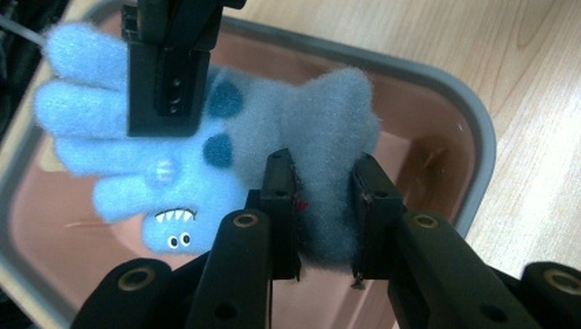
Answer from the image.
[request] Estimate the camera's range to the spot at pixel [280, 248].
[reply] about 3.0 inches
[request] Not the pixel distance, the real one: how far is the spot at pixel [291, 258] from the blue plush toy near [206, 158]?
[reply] about 1.9 inches
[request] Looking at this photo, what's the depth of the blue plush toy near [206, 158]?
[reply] about 4.1 inches
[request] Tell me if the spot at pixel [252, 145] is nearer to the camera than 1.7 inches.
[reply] no
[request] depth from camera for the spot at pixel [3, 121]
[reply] about 47.2 inches
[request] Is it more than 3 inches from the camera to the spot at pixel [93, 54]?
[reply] yes
